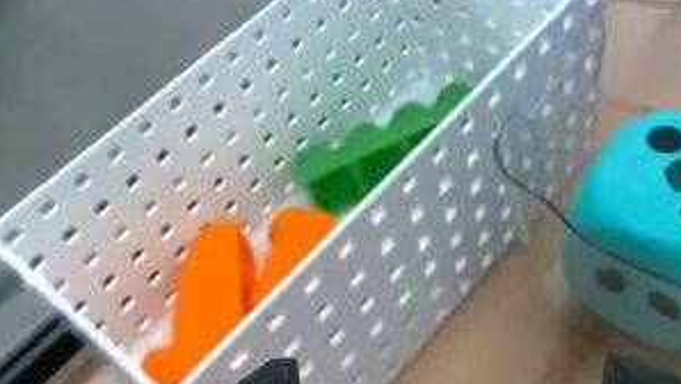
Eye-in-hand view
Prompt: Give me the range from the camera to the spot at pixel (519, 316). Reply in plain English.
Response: The depth is 14.9 inches.

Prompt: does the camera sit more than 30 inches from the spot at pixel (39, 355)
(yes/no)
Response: no

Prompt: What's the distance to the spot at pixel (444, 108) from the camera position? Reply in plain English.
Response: 17.8 inches, roughly.

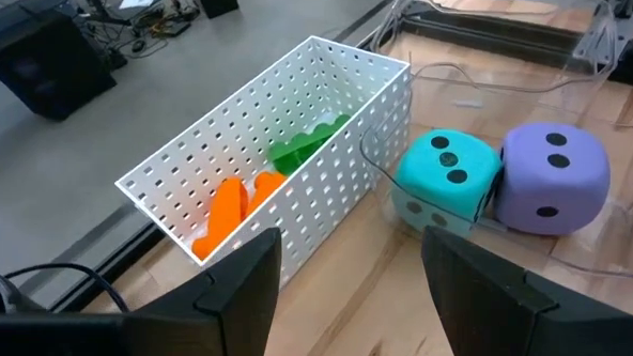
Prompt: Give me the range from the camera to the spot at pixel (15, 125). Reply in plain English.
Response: The depth is 91.7 inches.

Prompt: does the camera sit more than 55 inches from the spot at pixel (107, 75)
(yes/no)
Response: yes

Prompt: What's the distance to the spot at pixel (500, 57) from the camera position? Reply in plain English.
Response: 21.0 inches, roughly.

